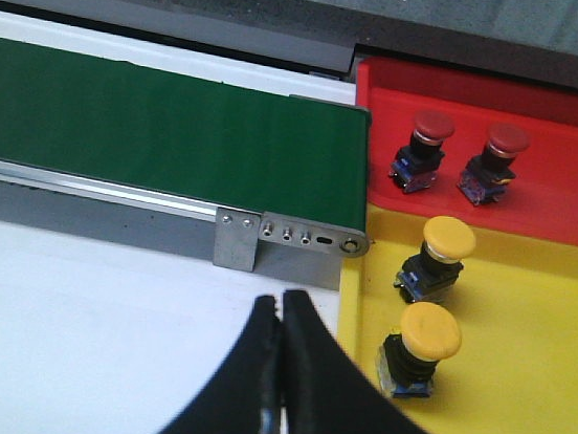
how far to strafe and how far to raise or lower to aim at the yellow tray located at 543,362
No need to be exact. right 20 centimetres; down 19 centimetres
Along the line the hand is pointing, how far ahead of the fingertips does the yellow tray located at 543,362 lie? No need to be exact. 23 centimetres
